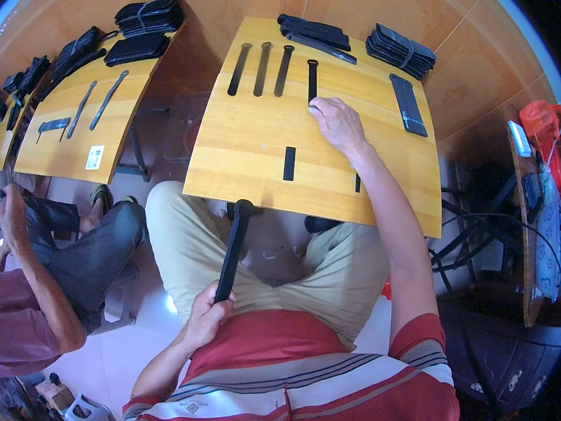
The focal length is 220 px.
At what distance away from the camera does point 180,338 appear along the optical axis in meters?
0.283

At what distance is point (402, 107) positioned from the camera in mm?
480

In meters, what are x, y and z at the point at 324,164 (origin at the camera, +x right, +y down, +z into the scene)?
(0.088, -0.090, 0.418)

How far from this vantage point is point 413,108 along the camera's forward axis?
0.482 metres

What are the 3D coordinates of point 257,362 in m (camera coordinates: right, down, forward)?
(-0.028, 0.221, 0.257)

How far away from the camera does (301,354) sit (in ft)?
0.875

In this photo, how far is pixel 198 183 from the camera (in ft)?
1.239

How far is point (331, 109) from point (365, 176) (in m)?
0.135

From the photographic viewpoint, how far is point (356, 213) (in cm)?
41.0

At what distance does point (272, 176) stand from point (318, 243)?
0.383 metres

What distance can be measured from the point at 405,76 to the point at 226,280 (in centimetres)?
74.6

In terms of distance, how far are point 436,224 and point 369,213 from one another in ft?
0.710

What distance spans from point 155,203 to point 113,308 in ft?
1.934

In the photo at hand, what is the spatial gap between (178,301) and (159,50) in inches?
25.38

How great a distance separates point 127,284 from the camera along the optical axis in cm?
66.6

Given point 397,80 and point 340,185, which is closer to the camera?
point 340,185

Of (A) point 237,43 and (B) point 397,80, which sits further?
(B) point 397,80

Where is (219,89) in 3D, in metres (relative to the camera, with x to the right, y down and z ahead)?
(-0.130, -0.272, 0.411)

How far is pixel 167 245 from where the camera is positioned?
0.383m

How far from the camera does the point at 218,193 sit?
0.378 meters
